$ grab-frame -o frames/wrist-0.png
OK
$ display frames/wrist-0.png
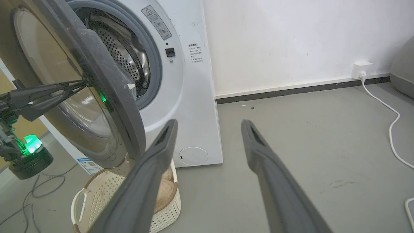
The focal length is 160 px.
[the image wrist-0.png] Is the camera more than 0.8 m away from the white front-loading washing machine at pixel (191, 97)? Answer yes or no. no
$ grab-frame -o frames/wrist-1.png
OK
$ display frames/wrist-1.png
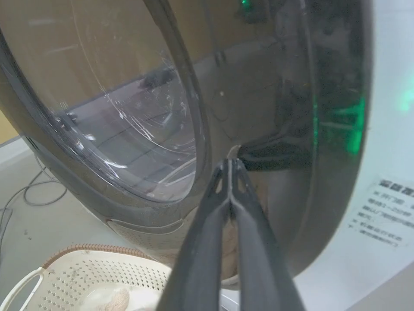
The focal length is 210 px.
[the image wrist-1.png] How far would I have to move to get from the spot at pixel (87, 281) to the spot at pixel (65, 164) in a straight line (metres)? 0.324 m
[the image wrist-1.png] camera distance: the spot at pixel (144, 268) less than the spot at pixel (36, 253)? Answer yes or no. yes
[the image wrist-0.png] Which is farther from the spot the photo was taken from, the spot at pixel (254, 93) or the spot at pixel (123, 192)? the spot at pixel (254, 93)
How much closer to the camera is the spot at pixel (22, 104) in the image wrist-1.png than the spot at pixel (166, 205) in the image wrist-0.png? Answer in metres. 0.096 m
